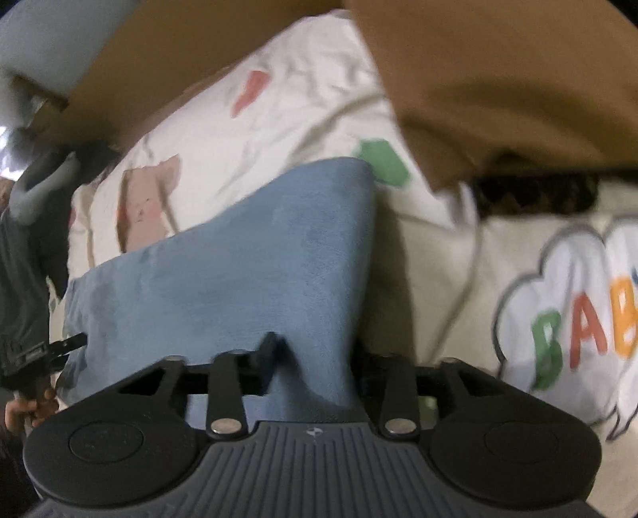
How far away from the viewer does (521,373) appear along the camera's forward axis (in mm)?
134

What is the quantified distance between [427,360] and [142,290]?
25.2 cm

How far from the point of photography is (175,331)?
0.707ft

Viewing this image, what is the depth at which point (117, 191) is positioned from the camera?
46.2cm

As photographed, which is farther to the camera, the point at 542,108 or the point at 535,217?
the point at 535,217

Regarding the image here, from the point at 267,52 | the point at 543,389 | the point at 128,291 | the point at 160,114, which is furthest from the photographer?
the point at 160,114

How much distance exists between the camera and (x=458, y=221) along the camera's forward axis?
16.9 centimetres

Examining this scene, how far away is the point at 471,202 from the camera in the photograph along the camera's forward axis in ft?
0.548

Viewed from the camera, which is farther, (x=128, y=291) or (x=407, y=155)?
(x=128, y=291)

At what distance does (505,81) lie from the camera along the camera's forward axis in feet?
0.311

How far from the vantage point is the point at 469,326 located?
16.1 cm

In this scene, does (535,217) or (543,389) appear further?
(535,217)

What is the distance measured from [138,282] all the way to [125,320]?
0.147 ft

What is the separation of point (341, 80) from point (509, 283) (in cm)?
24.2

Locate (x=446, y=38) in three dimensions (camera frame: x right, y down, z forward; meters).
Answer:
(0.065, -0.119, 0.105)

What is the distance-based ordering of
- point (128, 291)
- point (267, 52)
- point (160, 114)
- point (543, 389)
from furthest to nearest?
1. point (160, 114)
2. point (267, 52)
3. point (128, 291)
4. point (543, 389)

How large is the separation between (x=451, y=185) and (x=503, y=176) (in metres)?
0.045

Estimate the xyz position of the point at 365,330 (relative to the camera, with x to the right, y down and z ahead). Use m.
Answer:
(0.031, 0.037, 0.188)

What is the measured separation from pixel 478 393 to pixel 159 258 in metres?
0.265

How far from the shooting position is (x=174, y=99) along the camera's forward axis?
0.505 metres

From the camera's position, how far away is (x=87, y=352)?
0.277 meters

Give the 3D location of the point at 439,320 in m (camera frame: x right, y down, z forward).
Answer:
(0.073, 0.028, 0.166)

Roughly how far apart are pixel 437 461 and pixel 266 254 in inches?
6.11
